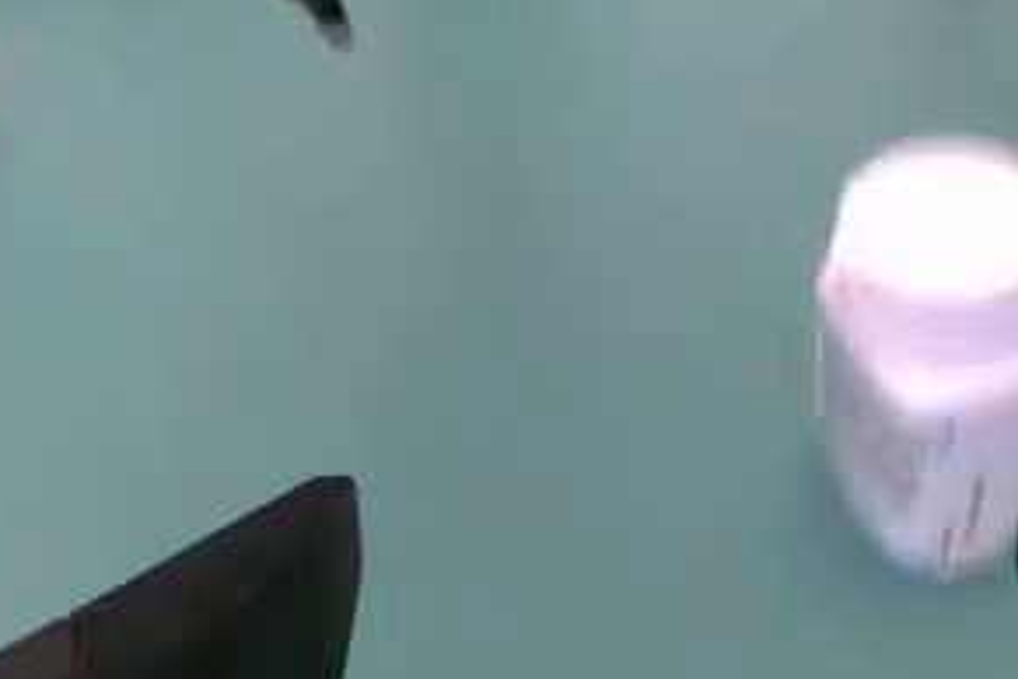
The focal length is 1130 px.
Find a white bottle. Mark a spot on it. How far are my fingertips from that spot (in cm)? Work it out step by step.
Where the fingertips would meet: at (689, 516), depth ≈ 10.9 cm
White bottle: at (949, 348), depth ≈ 19.8 cm
Forward = object depth - fingertip depth = 19.8 - 10.9 = 8.9 cm
Right of the fingertips ≈ 5.4 cm
Down from the fingertips ≈ -1.4 cm
Total distance = sqrt(forward^2 + right^2 + down^2) = sqrt(8.9^2 + 5.4^2 + (-1.4)^2) = 10.5 cm
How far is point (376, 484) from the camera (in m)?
0.286
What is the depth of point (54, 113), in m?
0.431
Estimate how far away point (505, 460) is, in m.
0.285
